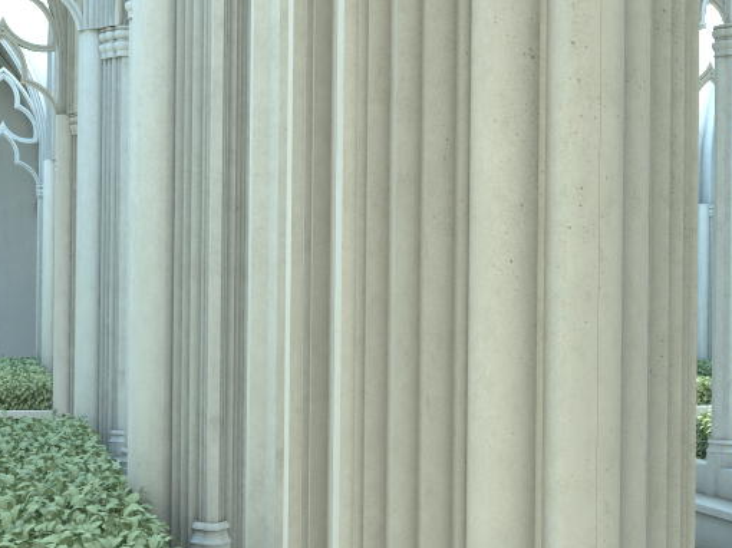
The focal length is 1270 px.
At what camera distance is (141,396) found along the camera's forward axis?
5.89 m

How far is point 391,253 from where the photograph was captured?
2239 millimetres

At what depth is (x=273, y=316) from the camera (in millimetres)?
4404

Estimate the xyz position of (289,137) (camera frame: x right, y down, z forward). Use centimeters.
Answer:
(-16, -29, 270)

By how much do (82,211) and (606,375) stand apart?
344 inches

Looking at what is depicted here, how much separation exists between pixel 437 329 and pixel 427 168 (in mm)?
278

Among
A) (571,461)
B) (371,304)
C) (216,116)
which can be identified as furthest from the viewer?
(216,116)

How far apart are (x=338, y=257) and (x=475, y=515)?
0.52 m

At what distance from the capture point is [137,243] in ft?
19.5

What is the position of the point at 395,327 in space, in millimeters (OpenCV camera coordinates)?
(51, 94, 2214)

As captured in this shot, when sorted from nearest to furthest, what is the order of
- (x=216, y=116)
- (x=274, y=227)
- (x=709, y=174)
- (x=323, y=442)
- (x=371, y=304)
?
(x=371, y=304), (x=323, y=442), (x=274, y=227), (x=216, y=116), (x=709, y=174)

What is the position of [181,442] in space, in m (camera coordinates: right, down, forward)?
(-0.85, 0.78, 5.83)

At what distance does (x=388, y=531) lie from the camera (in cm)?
222

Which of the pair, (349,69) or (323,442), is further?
(323,442)

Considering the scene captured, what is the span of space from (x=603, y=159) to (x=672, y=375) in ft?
1.61

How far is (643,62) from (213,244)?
373 cm

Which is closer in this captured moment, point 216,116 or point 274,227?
point 274,227

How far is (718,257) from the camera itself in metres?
10.2

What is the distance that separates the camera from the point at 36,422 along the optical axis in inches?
379

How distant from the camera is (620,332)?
6.92 ft

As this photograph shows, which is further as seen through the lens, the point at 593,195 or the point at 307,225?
the point at 307,225

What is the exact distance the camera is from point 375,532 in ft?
7.34

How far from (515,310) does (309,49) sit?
84cm
